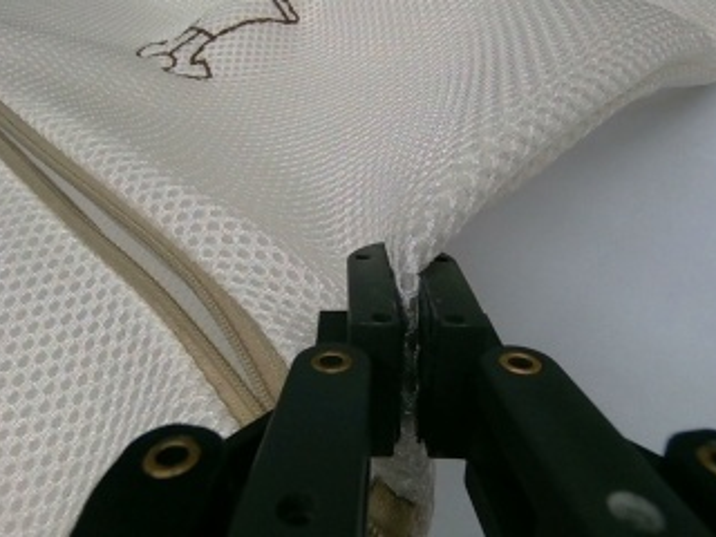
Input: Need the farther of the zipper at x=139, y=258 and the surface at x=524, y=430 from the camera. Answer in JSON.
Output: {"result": "zipper at x=139, y=258"}
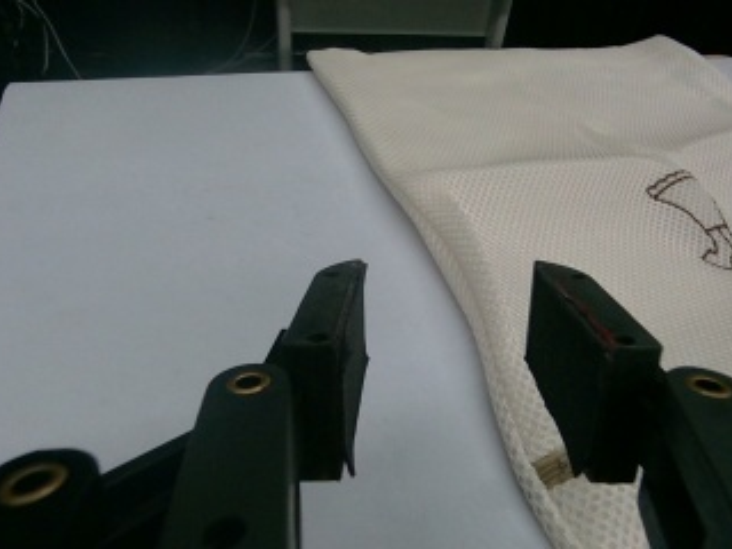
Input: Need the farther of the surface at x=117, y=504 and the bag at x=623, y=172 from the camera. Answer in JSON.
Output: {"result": "bag at x=623, y=172"}
